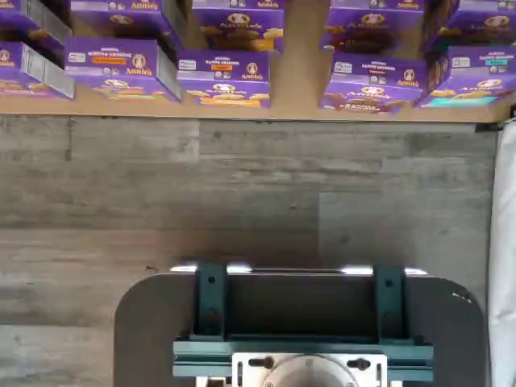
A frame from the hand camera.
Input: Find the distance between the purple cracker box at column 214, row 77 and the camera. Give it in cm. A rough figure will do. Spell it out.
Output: Seventy-two centimetres.
